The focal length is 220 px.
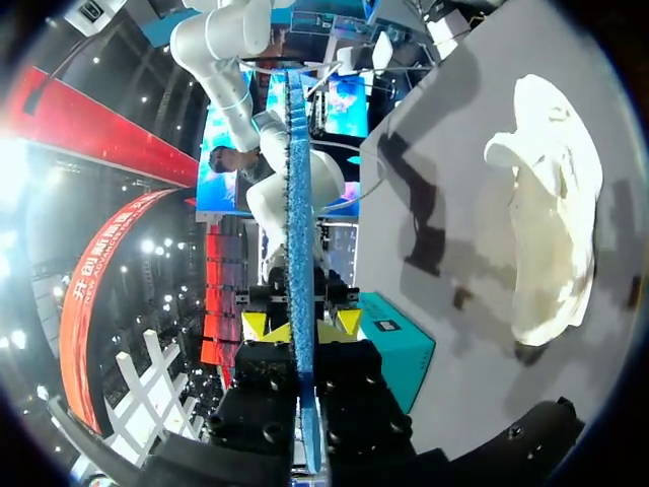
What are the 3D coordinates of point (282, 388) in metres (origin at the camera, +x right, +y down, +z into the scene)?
(-0.013, 0.052, 0.064)

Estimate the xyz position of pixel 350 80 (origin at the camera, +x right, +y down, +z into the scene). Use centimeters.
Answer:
(39.6, -198.7, 205.5)

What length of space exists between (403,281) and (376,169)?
0.426 metres

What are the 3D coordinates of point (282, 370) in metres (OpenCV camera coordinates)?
(-0.013, 0.046, 0.067)

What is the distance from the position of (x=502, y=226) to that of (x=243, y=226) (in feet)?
19.215

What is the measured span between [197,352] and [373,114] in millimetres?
7658

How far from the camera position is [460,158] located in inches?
12.21

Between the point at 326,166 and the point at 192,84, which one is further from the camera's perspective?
the point at 192,84

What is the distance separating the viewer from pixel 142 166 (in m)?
2.631

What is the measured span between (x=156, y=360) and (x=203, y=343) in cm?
207.6

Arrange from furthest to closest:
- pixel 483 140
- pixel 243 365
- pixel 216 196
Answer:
1. pixel 216 196
2. pixel 483 140
3. pixel 243 365

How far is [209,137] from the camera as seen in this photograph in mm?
2213

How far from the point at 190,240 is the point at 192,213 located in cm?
79.2

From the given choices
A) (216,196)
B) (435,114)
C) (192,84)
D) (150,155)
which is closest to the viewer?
(435,114)

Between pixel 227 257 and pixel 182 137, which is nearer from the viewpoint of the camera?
pixel 182 137

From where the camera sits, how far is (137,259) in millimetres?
3550

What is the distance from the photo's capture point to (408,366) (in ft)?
1.170

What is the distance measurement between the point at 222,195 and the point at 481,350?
2.644 meters

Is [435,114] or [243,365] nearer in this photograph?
[243,365]

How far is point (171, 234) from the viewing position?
4679 mm

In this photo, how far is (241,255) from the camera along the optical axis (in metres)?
5.692

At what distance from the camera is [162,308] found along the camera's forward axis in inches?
173.21

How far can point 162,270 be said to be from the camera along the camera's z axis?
14.601ft
